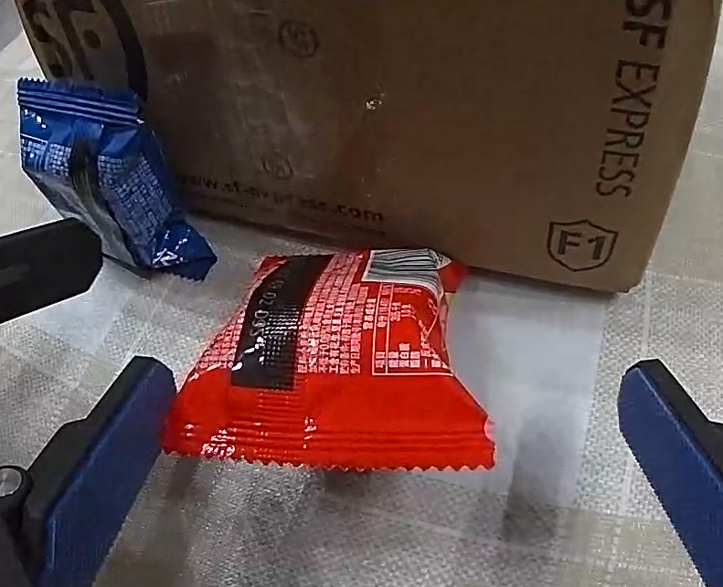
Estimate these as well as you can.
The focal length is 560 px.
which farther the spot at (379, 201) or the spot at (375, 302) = The spot at (379, 201)
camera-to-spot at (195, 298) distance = 192 mm
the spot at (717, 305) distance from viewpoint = 159 mm
